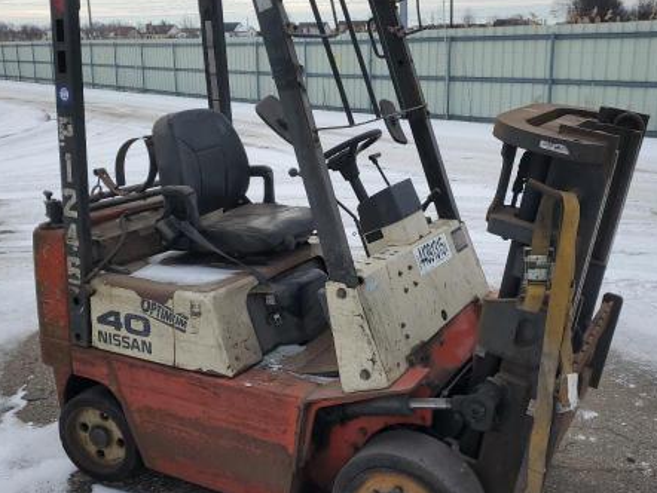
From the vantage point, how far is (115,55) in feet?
103

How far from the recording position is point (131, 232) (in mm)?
3979

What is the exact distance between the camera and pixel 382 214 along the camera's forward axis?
3525mm

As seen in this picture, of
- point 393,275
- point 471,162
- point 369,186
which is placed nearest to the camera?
point 393,275

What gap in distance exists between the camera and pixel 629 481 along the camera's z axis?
153 inches

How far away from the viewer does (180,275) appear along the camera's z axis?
3656 millimetres

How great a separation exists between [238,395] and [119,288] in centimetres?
77

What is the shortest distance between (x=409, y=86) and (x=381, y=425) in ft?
5.65

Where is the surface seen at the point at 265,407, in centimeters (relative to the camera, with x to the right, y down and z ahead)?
(-26, 66, 324)

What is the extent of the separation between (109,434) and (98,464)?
8.0 inches

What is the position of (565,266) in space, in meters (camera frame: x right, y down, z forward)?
(0.79, 0.07, 2.59)

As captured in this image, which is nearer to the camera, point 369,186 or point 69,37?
point 69,37

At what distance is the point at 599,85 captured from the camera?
653 inches

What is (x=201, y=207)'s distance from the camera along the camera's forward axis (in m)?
4.20

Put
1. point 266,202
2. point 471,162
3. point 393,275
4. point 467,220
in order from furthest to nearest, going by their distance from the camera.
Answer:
point 471,162 → point 467,220 → point 266,202 → point 393,275

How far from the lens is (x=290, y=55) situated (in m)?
3.02

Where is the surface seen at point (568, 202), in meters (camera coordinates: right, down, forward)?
(0.79, -0.14, 2.55)

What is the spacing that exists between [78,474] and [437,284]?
2.12 m

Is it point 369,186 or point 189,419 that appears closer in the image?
point 189,419

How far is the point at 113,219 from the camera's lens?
13.3 feet

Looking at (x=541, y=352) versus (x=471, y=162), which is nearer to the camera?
(x=541, y=352)

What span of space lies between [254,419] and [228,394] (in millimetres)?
156

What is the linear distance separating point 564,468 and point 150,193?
105 inches
